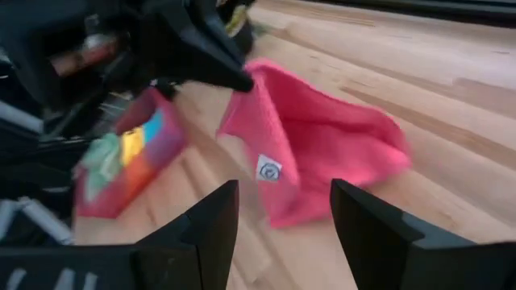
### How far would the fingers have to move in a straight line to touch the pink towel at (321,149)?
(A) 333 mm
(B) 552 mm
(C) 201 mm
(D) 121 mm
C

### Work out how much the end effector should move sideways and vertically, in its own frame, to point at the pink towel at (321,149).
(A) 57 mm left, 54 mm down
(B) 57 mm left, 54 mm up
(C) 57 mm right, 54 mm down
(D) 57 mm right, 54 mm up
C

